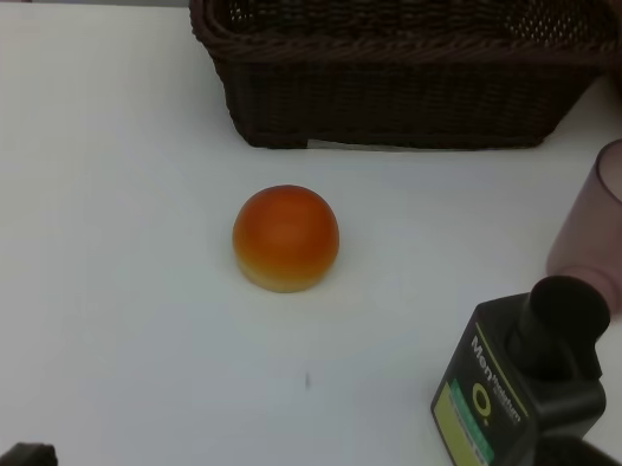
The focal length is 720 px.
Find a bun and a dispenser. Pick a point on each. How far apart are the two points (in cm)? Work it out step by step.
Bun: at (287, 237), depth ~ 42.0 cm
Dispenser: at (516, 403), depth ~ 31.0 cm
Offset across the image ~ 12.4 cm
Depth offset = 42.0 - 31.0 = 11.0 cm
Distance = sqrt(offset across the image**2 + depth offset**2) = sqrt(12.4**2 + 11.0**2) = 16.6 cm
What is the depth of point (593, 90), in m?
0.587
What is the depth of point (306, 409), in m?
0.403
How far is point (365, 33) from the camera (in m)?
0.595
